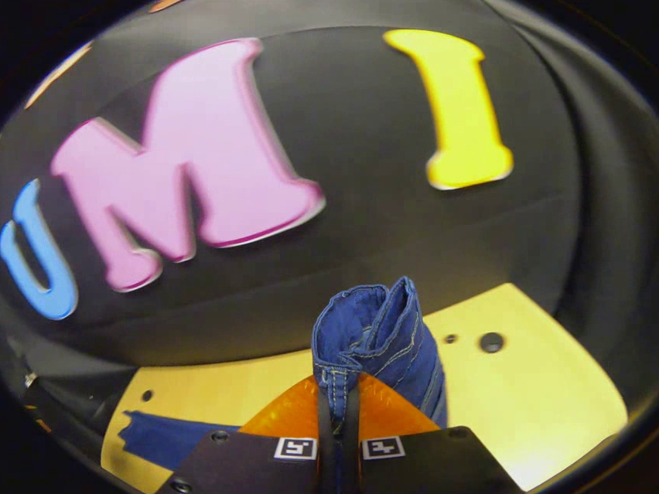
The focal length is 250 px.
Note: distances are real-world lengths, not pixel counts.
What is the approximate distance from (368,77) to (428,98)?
76 millimetres

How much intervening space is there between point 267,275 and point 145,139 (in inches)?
10.84

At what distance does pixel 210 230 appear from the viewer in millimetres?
295

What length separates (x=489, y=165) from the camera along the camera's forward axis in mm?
275

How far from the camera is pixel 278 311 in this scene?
0.390 m

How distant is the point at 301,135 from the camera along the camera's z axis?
0.794 ft

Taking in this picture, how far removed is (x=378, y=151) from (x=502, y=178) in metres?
0.201

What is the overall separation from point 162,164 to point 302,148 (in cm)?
17.5

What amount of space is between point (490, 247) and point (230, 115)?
432 millimetres

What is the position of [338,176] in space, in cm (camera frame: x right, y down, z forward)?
(1.0, -9.0, 26.8)

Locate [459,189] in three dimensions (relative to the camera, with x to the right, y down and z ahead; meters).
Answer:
(0.173, -0.090, 0.292)

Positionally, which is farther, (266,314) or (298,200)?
(266,314)

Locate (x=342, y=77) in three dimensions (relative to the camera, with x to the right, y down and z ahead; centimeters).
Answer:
(1.3, -21.2, 21.1)

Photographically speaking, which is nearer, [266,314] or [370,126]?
[370,126]

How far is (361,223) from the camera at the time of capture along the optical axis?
306mm

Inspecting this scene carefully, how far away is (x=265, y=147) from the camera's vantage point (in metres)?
0.247

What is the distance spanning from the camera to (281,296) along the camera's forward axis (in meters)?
0.371

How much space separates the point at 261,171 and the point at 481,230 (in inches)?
12.81

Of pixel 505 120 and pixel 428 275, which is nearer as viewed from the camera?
pixel 505 120

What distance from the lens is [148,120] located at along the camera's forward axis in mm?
200

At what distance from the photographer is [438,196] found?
294 millimetres
